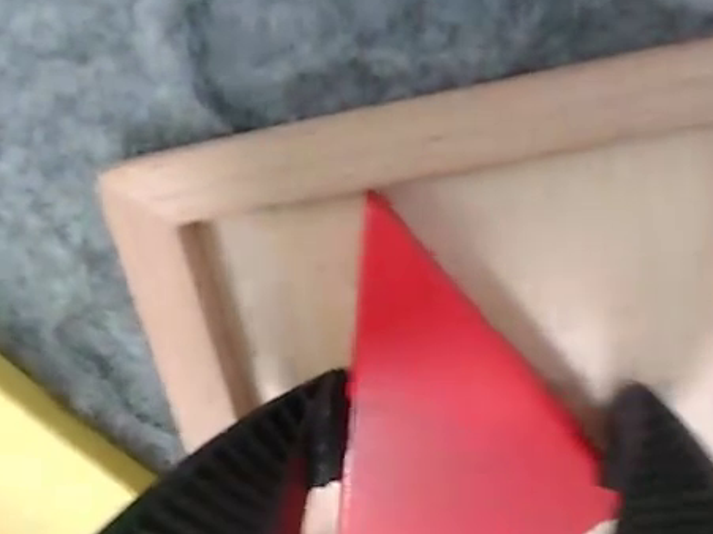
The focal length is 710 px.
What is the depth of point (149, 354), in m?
0.120
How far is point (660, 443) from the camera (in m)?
0.105
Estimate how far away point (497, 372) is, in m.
0.115
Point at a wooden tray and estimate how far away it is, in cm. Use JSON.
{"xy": [655, 217], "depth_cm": 10.8}
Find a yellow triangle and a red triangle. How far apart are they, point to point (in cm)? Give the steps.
Yellow triangle: at (16, 482), depth ~ 12.6 cm
Red triangle: at (471, 470), depth ~ 12.1 cm
Difference across the image ~ 8.0 cm
Depth difference = 12.6 - 12.1 = 0.5 cm
Straight-line distance = sqrt(difference across the image**2 + depth difference**2) = sqrt(8.0**2 + 0.5**2) = 8.0 cm
